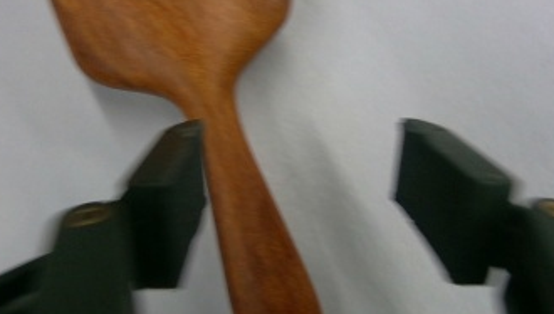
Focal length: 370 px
Compare the depth of the hairbrush near (198,79) and point (121,207); which is closer to the camera? Format: JSON
Answer:
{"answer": "point (121,207)"}
I'm wondering how far point (353,88) is from the hairbrush near (198,79). In cm, please. Format: JSON
Answer:
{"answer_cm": 7.0}
Let me know the depth of point (361,140). In cm, please. Format: JSON
Answer:
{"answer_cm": 15.2}
What is the distance between point (548,193) and point (121,207), measured point to point in cm? Format: JSON
Answer:
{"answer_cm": 15.8}
which one is more distant point (353,88) or point (249,200)
Format: JSON
Answer:
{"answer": "point (353,88)"}
Where along the depth axis is point (341,111), counting from the camera in cm? Format: JSON
Answer:
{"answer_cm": 15.4}
